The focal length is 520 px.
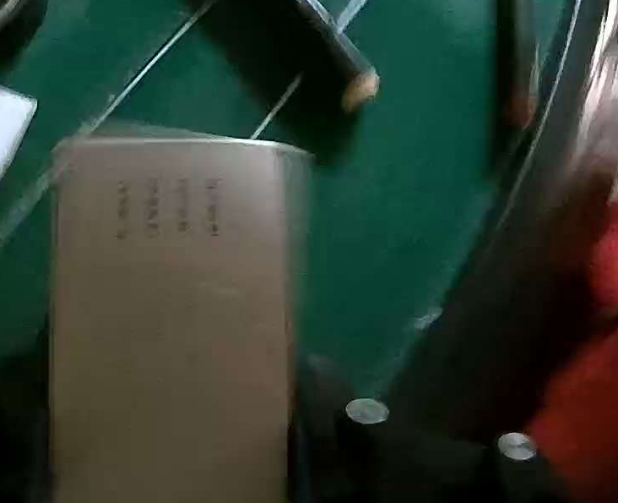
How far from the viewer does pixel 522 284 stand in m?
0.206

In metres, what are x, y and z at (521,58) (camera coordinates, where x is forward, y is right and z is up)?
(0.222, 0.106, 0.085)

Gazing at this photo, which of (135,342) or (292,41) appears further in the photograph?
(292,41)

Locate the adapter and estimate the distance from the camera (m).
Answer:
(173,401), 0.084 m

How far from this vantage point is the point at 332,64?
0.622ft

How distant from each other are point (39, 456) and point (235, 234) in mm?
52

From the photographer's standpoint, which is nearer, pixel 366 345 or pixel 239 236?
pixel 239 236

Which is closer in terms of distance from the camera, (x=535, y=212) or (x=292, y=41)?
(x=292, y=41)

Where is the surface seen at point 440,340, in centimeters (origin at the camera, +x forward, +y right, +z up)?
(19.1, 5.1, -3.3)

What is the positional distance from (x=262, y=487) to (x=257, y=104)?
139 mm

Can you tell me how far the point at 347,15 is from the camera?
8.02 inches

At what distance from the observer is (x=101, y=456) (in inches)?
3.10

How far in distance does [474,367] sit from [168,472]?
0.471 feet

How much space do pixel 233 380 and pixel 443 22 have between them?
0.639ft

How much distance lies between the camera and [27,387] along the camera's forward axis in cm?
8.1

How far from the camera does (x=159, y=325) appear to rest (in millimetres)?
86

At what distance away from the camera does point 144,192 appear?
0.089m

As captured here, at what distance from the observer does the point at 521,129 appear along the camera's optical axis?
0.719 feet
